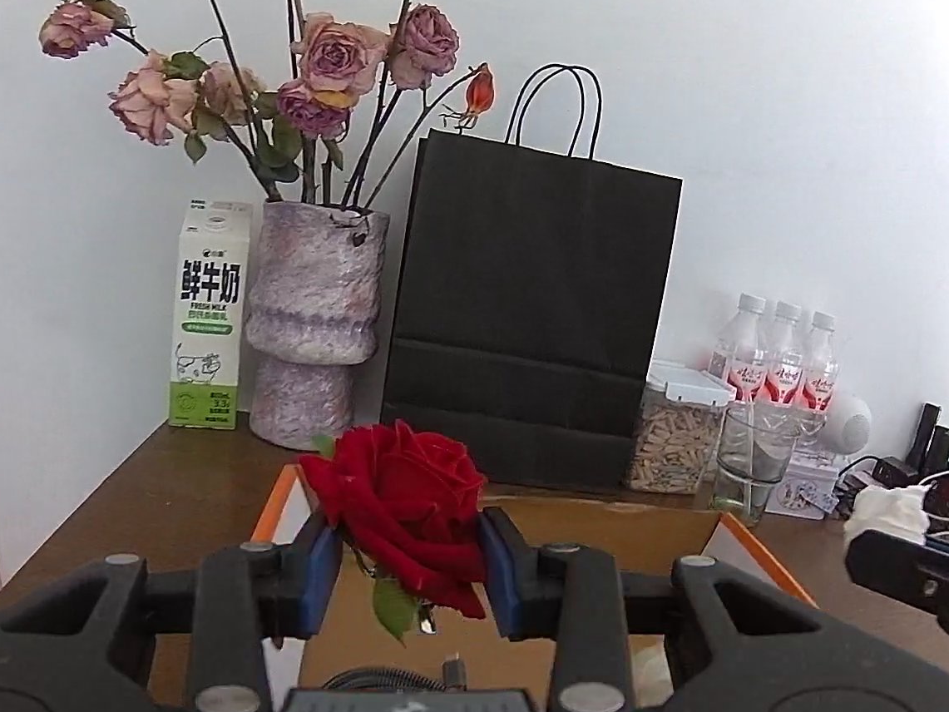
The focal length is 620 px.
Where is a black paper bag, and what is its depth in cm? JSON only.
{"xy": [534, 310], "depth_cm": 58.4}
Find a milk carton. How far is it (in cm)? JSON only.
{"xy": [207, 318], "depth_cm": 60.0}
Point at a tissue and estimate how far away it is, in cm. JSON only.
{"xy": [887, 514], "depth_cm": 16.2}
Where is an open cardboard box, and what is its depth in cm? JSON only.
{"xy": [625, 535], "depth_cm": 42.9}
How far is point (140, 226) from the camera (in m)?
0.671
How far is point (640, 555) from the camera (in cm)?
43.5
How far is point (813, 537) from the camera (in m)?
0.553
